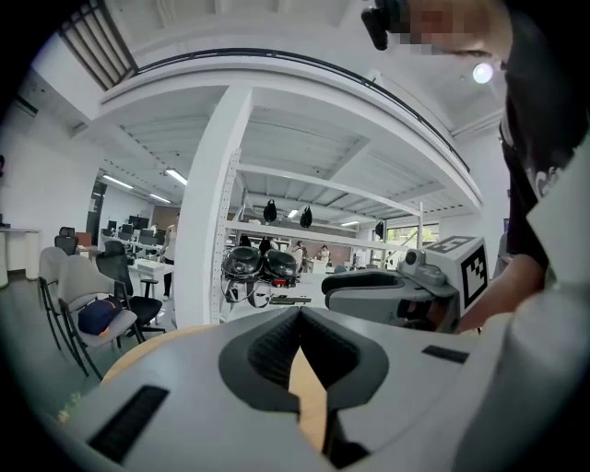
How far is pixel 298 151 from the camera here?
7.001 ft

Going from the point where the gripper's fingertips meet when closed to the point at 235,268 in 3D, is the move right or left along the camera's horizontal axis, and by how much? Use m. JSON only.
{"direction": "left", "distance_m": 0.429}

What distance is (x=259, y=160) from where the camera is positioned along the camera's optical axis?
2.493m

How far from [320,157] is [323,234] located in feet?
5.960

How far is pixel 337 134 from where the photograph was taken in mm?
1622

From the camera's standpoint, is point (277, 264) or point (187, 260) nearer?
point (187, 260)

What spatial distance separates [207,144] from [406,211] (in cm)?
190.1

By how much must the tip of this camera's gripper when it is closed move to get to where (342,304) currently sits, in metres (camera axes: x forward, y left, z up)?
(0.015, -0.036, -0.013)

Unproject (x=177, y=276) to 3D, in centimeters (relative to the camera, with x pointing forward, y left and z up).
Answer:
(71.4, 76.7, -25.3)

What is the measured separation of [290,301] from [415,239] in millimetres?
5124

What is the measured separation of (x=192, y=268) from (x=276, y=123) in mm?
1932

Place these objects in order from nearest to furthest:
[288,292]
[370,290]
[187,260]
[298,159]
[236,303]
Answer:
[370,290]
[187,260]
[288,292]
[236,303]
[298,159]

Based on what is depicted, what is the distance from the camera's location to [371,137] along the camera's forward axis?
50.72 inches

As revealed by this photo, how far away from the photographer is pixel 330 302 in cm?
12.9

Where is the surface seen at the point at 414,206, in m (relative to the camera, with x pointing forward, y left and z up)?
(3.453, -3.571, 0.940)

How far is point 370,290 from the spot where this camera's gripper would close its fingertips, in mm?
65

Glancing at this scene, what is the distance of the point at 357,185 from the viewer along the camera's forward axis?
3.035m

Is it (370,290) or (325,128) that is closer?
(370,290)

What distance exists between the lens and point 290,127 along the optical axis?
5.273 feet

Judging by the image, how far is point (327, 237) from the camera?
41.09 inches

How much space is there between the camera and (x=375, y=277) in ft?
0.569

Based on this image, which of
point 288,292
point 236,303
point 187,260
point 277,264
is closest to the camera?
point 187,260

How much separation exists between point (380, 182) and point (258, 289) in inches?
124.98

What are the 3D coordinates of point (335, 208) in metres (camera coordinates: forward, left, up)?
(1.698, -0.479, 0.353)

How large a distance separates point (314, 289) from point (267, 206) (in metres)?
1.011

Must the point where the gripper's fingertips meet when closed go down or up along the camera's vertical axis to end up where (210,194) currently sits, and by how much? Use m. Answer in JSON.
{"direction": "up", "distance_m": 0.317}
